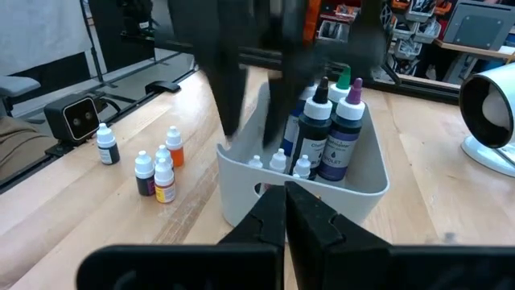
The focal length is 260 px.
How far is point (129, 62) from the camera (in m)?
2.69
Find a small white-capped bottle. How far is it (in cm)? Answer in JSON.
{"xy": [106, 140], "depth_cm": 28.3}
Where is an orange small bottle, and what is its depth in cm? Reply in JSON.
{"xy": [174, 141], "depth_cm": 29.1}
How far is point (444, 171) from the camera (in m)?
0.36
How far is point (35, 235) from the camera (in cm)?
21.5
